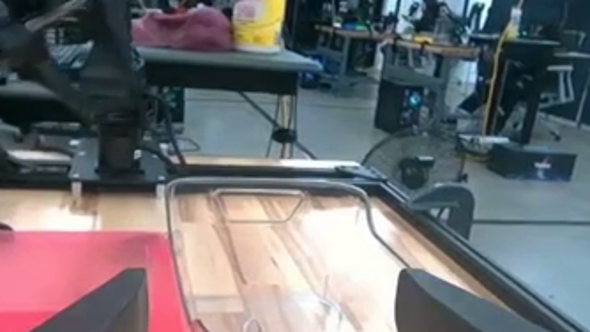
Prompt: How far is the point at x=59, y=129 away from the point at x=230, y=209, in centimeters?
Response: Between the point at x=59, y=129 and the point at x=230, y=209, the distance is 47.7 centimeters.

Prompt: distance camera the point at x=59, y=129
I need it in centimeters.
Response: From where the picture was taken, the point at x=59, y=129 is about 101.0 centimeters away.

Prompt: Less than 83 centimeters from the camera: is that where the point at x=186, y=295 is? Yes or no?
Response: Yes.

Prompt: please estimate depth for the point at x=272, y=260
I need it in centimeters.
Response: The point at x=272, y=260 lies at roughly 58.8 centimeters from the camera.

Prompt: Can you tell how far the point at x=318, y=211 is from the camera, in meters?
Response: The distance between the lens and the point at x=318, y=211 is 0.744 meters.

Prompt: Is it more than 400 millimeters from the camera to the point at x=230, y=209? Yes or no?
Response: Yes.

